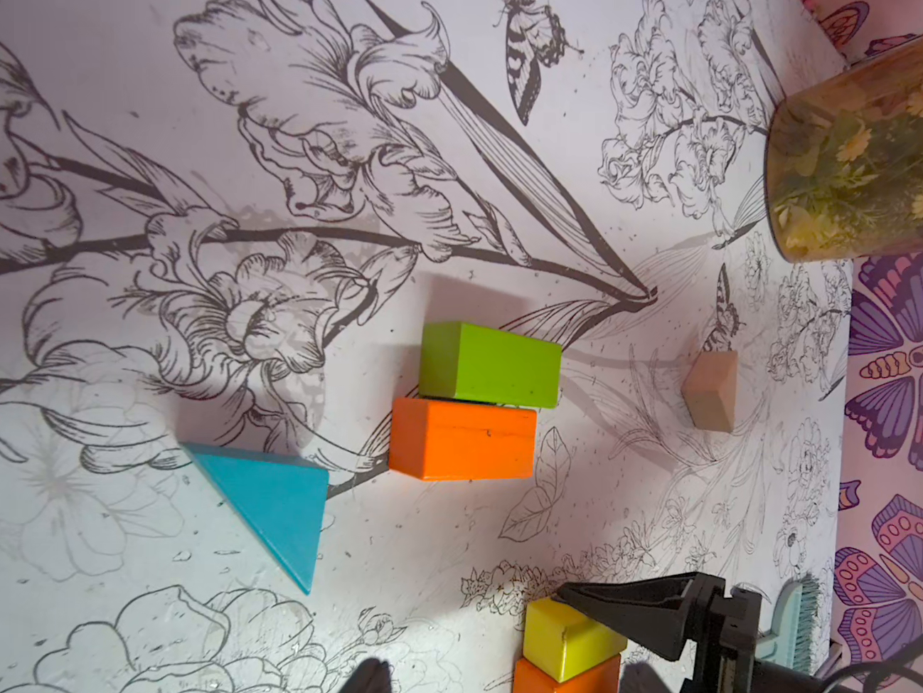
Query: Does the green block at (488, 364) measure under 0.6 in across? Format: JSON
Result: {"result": false}
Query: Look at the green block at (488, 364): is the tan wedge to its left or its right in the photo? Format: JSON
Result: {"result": "right"}
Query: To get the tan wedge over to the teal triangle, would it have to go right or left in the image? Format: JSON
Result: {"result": "left"}
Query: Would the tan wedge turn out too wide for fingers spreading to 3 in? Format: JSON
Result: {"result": false}
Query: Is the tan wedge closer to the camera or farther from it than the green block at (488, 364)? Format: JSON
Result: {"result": "farther"}
